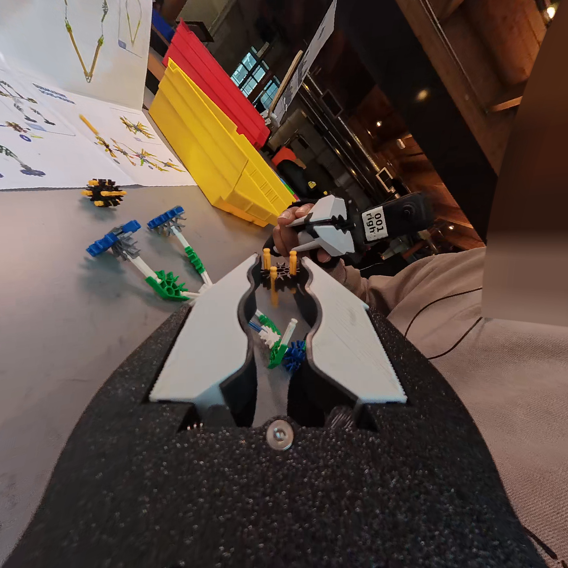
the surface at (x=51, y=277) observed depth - 14 centimetres
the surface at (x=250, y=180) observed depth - 60 centimetres
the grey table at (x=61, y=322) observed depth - 13 centimetres
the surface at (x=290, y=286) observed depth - 13 centimetres
